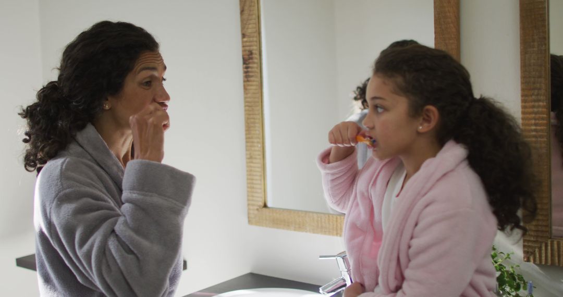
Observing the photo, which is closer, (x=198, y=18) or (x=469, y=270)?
(x=469, y=270)

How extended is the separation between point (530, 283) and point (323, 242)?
24.1 inches

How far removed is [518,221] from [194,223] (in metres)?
1.33

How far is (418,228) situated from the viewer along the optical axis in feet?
2.62

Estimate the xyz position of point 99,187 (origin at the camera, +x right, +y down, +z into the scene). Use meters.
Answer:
(-0.36, 0.08, 1.01)

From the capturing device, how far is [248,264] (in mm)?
1831

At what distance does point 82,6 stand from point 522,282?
2.02 m

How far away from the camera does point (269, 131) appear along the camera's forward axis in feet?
5.68

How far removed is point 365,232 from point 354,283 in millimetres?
96

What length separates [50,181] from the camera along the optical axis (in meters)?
0.95

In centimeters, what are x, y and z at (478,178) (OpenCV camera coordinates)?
(32, 5, 83)

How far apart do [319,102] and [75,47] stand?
30.3 inches

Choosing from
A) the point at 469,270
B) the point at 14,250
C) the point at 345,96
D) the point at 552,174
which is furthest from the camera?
the point at 14,250

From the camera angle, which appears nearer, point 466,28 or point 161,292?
point 161,292

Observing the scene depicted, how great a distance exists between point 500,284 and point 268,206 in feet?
2.59

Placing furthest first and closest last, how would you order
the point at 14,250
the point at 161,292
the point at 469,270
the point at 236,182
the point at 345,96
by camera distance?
1. the point at 14,250
2. the point at 236,182
3. the point at 345,96
4. the point at 161,292
5. the point at 469,270

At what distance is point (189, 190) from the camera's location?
0.99 m

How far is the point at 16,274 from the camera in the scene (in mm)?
2330

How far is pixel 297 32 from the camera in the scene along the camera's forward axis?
1639 mm

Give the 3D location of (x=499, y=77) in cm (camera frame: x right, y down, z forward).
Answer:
(56, -18, 130)

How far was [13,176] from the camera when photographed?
230 cm

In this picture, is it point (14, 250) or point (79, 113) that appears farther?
point (14, 250)

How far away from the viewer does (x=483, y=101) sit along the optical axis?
0.85 m
